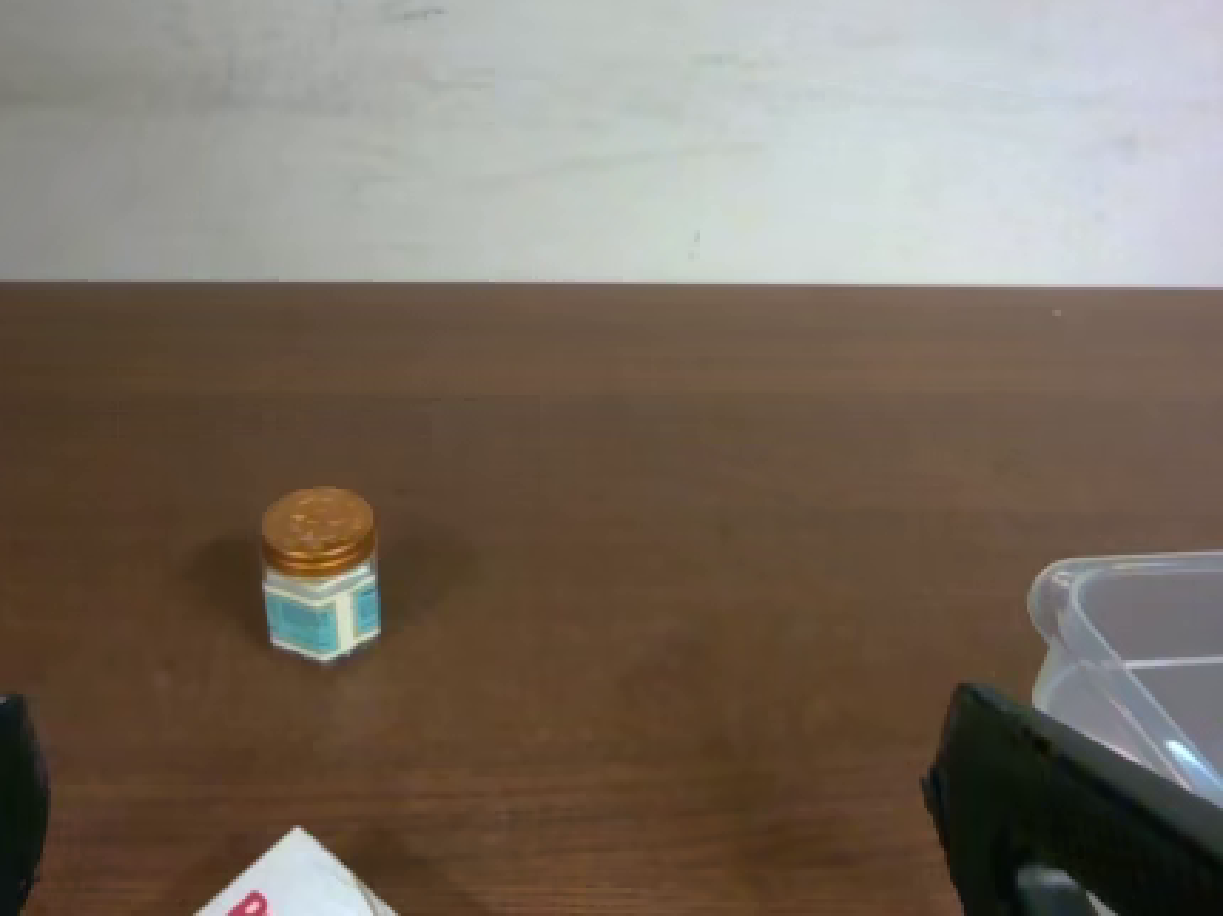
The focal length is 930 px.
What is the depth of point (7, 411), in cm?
47.7
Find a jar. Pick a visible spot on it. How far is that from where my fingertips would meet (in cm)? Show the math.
Where the fingertips would meet: pixel (488, 739), depth ~ 9.5 cm
Jar: pixel (319, 584), depth ~ 30.6 cm
Ahead = object depth - fingertip depth = 30.6 - 9.5 = 21.1 cm
Right of the fingertips ~ -5.8 cm
Down from the fingertips ~ 2.3 cm
Distance = sqrt(ahead**2 + right**2 + down**2) = sqrt(21.1**2 + (-5.8)**2 + 2.3**2) = 22.0 cm
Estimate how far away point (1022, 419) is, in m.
0.480
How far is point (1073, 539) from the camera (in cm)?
39.5
